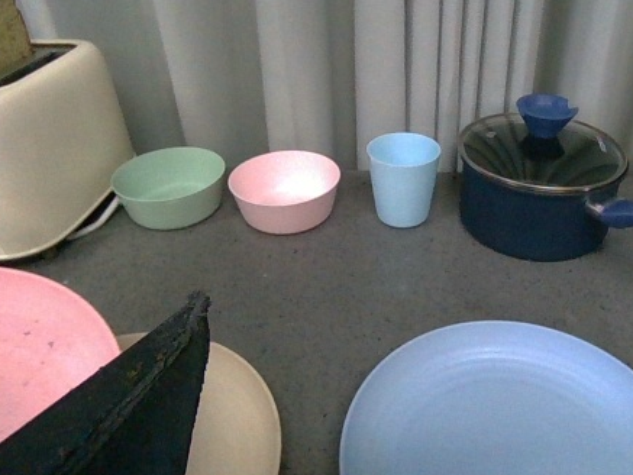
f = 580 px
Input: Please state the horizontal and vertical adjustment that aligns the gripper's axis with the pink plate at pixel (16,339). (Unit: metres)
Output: 0.215 to the left / 0.157 down
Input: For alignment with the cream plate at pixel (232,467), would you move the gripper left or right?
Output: left
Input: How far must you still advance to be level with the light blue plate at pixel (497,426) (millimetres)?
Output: 187
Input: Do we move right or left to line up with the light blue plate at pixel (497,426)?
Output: right
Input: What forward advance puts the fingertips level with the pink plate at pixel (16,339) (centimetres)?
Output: 15.3
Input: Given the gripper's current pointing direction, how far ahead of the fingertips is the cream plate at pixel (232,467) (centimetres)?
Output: 14.8
